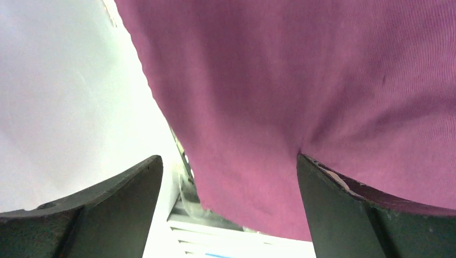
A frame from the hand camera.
**Current distance from fingertips to the cloth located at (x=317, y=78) (meters)? No need to be exact.**
0.07 metres

